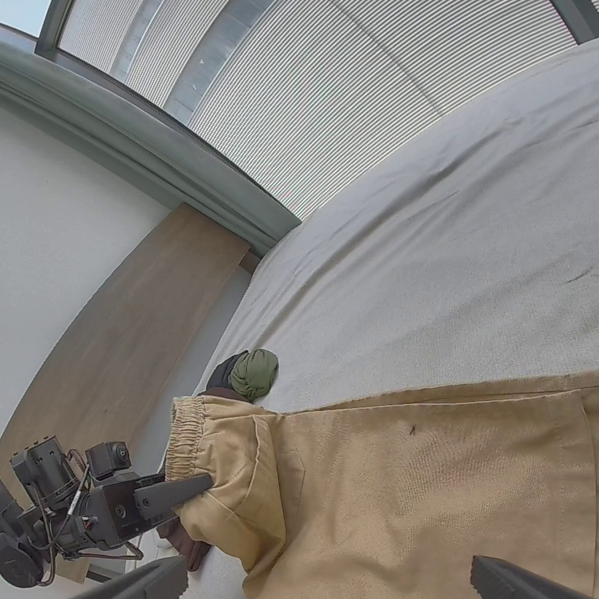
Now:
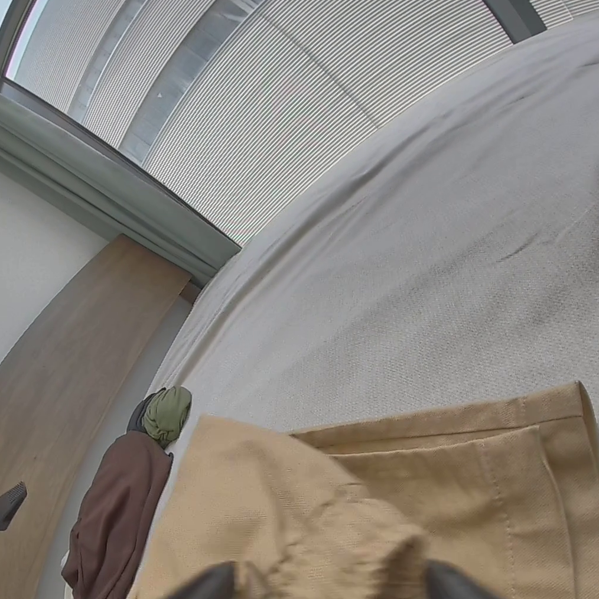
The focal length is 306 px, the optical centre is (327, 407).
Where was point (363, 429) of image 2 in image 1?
[472, 387]
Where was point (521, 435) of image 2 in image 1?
[570, 394]
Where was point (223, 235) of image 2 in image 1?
[279, 205]
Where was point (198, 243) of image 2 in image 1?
[258, 213]
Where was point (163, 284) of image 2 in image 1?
[225, 252]
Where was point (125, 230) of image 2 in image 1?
[187, 199]
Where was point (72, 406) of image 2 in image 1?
[141, 364]
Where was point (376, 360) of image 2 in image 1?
[472, 342]
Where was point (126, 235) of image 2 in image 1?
[188, 204]
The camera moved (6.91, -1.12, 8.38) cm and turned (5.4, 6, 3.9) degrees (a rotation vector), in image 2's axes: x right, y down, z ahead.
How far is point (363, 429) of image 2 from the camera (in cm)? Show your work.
In image 1: (472, 387)
Lens distortion: too large to triangulate
Estimated depth ≈ 14.9 cm
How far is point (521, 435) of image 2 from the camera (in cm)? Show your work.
In image 1: (570, 394)
Lens distortion: too large to triangulate
Estimated depth ≈ 9.2 cm
